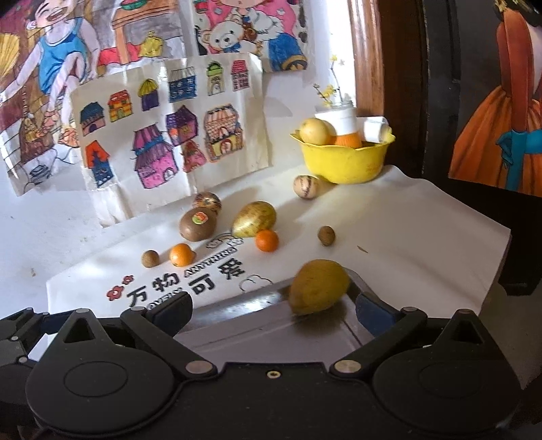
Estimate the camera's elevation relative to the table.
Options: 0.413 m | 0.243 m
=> 0.243 m
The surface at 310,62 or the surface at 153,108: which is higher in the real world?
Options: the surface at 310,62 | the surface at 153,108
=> the surface at 310,62
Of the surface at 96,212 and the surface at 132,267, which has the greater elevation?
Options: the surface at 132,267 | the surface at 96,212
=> the surface at 96,212
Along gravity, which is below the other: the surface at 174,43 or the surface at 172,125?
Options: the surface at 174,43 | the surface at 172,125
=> the surface at 172,125
